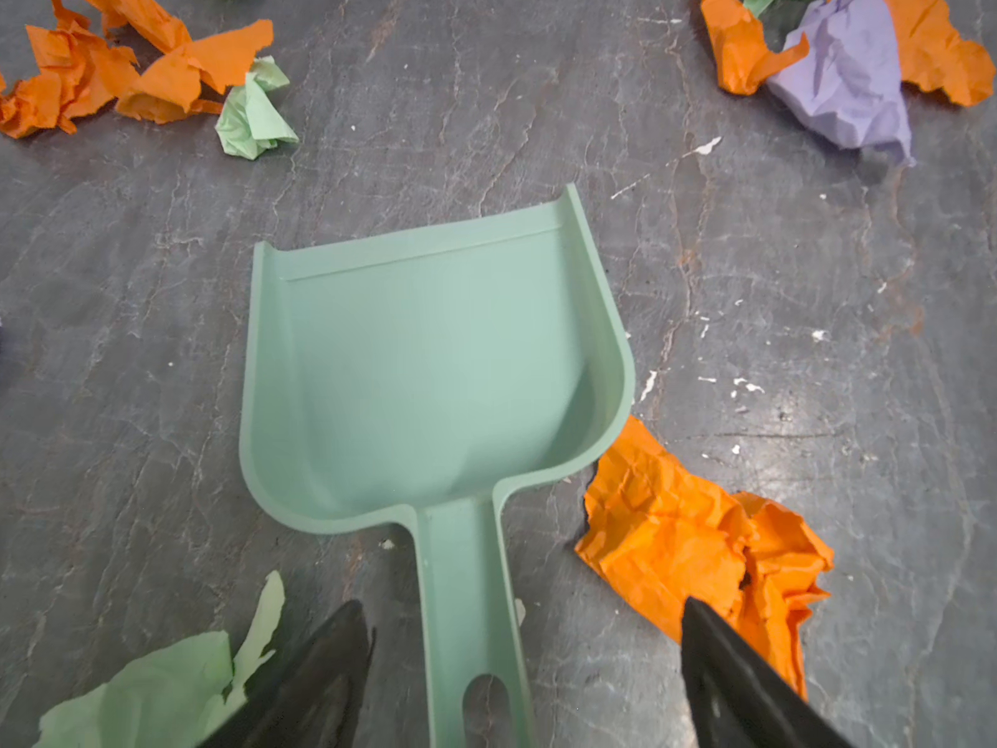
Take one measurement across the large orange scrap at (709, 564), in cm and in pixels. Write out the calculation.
Real size ~ 6.0 cm
Opposite edges: (668, 635), (752, 494)
Apparent size = sqrt((752 - 668)**2 + (635 - 494)**2) = 164 px
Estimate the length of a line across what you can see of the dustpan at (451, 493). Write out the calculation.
Real size ~ 16.9 cm
Opposite edges: (403, 231), (485, 674)
Apparent size = sqrt((485 - 403)**2 + (674 - 231)**2) = 451 px
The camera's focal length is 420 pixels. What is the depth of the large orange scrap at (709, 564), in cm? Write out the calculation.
Depth = focal length * real size / apparent size = 420 * 6.0 / 164 = 15.4 cm
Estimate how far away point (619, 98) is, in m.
0.222
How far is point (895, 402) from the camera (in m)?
0.173
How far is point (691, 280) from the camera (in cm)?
19.0
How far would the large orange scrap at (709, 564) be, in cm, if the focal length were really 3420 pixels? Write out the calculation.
Depth = focal length * real size / apparent size = 3420 * 6.0 / 164 = 125.1 cm
